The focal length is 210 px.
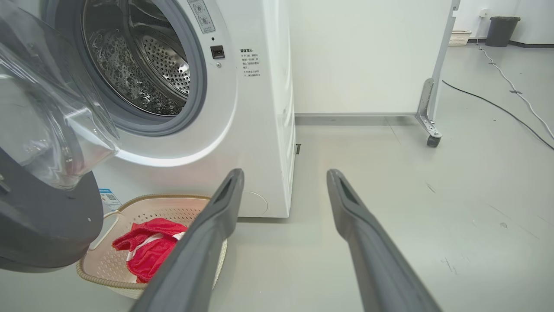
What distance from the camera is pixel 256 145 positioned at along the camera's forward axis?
0.439m

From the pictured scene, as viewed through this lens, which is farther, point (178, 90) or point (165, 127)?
point (178, 90)

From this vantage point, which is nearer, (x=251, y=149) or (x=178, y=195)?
(x=251, y=149)

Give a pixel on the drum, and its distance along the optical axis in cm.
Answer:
(143, 65), 70.3 cm

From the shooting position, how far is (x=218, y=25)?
0.328m

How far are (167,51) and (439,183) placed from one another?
3.209ft

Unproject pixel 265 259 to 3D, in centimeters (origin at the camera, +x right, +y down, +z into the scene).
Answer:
(-2.2, 25.1, 51.5)

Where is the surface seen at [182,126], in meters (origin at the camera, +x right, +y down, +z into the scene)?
(-0.193, -0.059, 0.447)

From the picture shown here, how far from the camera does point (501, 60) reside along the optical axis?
1.618m

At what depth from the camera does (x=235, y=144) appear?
442 mm

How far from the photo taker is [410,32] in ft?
2.391

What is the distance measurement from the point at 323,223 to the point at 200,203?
330mm

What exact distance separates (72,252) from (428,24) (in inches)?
40.83

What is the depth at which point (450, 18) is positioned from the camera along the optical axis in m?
0.683

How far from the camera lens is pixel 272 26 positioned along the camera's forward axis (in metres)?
0.349

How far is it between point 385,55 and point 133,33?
0.872 meters

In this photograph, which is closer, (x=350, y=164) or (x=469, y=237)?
(x=469, y=237)

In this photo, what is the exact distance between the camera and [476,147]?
2.589 feet
